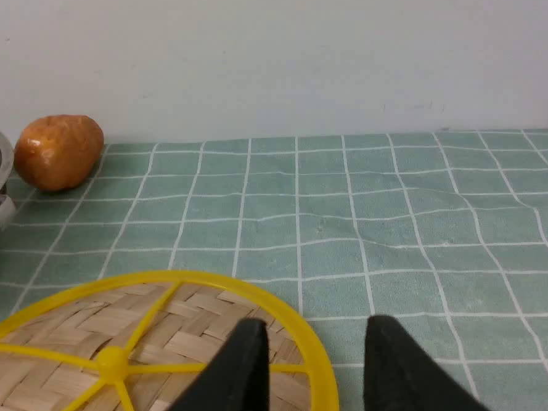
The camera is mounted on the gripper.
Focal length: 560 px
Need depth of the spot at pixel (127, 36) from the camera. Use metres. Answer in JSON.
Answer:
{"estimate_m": 0.529}
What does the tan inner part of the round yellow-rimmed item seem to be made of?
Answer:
Woven natural strips, like bamboo or straw
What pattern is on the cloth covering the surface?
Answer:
It has a grid of thin, pale lines.
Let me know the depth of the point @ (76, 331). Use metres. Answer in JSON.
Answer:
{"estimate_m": 0.325}
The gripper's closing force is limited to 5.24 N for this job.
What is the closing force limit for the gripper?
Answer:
5.24 N
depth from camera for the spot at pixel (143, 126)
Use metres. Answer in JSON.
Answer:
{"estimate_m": 0.583}
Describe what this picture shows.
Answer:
A round woven item with a yellow rim and spokes sits on a grey-green cloth with a pale grid, with an orange-brown rounded object at the left and dark gripper fingers at the bottom.
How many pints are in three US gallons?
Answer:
24 pints
